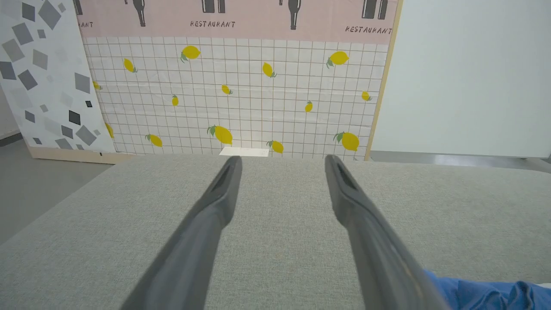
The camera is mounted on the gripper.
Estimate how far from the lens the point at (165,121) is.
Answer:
0.989 m.
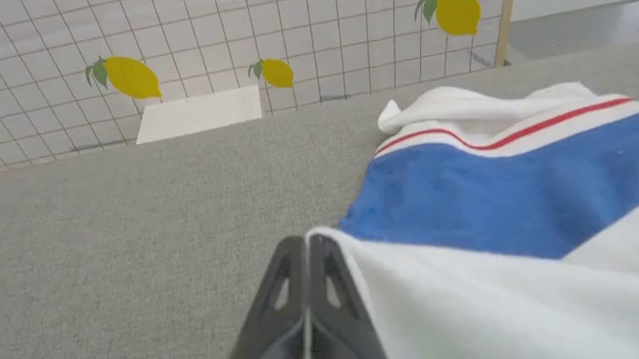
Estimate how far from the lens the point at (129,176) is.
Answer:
0.326 m.
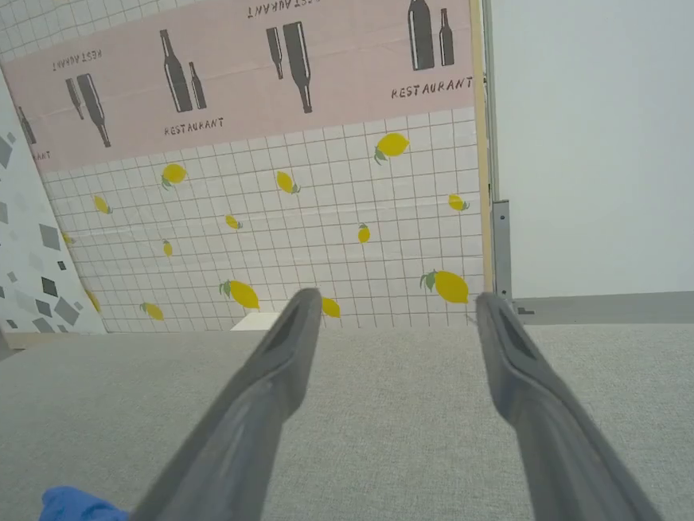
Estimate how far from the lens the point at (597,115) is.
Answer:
0.890 m.
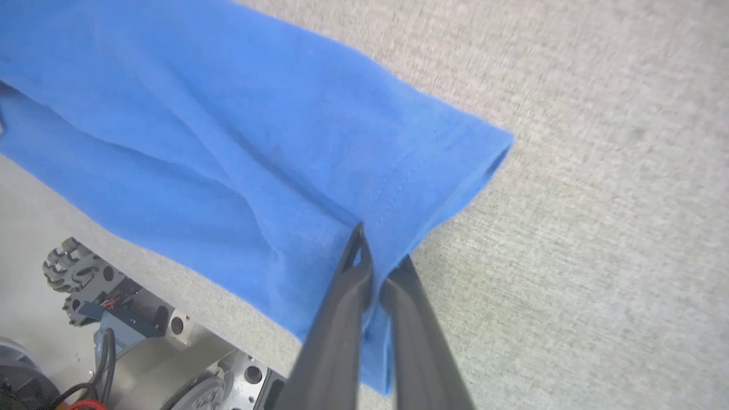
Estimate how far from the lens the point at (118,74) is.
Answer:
0.147 m.
